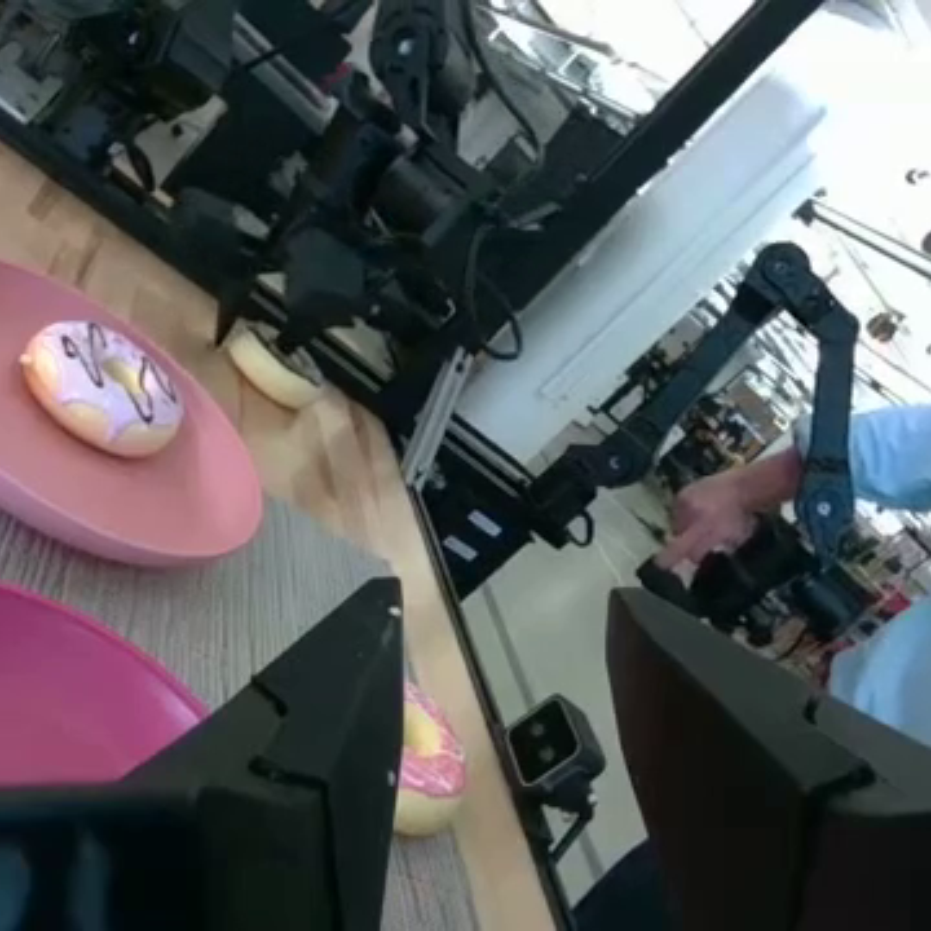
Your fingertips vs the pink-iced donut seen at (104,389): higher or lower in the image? Lower.
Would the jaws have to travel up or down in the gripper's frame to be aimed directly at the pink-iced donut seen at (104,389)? Down.
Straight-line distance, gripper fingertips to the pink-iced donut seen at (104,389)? 31.8 centimeters.
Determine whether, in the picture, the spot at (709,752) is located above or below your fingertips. Below.
